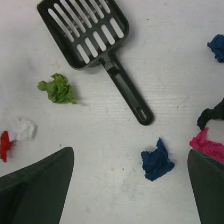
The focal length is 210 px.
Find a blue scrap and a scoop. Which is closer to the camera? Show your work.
Blue scrap: at (156, 158), depth: about 27.7 cm
Scoop: at (86, 29), depth: about 31.0 cm
Comparison: 27.7 < 31.0
Answer: blue scrap
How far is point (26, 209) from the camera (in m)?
0.084
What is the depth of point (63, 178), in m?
0.129
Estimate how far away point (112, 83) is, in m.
0.307
